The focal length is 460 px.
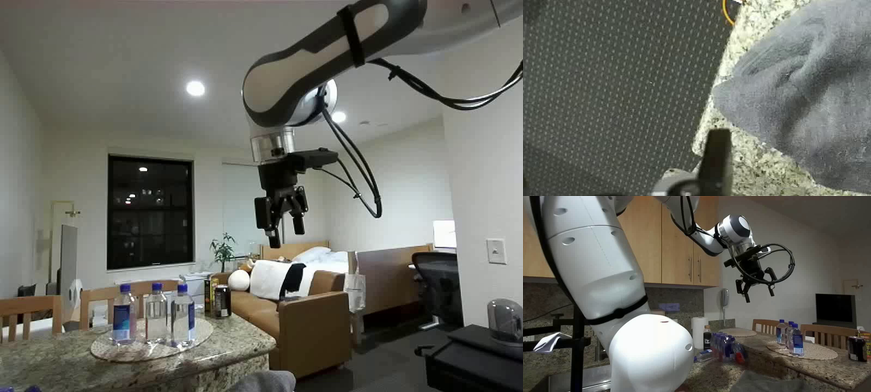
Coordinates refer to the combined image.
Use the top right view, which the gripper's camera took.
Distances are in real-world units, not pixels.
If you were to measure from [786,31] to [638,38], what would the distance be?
112.0cm

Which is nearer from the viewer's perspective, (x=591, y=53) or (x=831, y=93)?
(x=831, y=93)

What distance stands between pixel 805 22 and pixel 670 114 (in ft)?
3.902

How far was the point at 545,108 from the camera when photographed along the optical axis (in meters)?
1.931

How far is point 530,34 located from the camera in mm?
1824

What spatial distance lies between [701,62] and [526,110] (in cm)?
79.2

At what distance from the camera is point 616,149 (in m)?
1.886

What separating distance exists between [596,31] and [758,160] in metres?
1.172

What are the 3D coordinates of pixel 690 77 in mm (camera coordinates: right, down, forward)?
(-20, -72, 1648)

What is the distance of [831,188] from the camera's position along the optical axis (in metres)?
0.653

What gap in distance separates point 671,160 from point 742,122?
1.255m

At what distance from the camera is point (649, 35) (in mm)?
1646

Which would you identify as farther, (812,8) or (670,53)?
(670,53)

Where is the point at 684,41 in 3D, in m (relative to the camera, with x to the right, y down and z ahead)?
(-0.038, -0.192, 1.604)

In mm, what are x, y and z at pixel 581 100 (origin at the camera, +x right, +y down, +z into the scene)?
(-433, 11, 1856)

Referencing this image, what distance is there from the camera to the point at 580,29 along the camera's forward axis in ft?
5.700

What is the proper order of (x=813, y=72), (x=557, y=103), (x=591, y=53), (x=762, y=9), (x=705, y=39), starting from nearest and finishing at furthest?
(x=813, y=72), (x=762, y=9), (x=705, y=39), (x=591, y=53), (x=557, y=103)

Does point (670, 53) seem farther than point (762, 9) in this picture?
Yes

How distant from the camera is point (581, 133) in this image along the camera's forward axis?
1.912 meters

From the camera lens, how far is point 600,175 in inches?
77.32

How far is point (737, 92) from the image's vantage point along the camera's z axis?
0.582m

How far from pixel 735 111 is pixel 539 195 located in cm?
174.3

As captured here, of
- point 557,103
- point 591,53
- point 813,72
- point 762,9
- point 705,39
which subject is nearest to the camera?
point 813,72
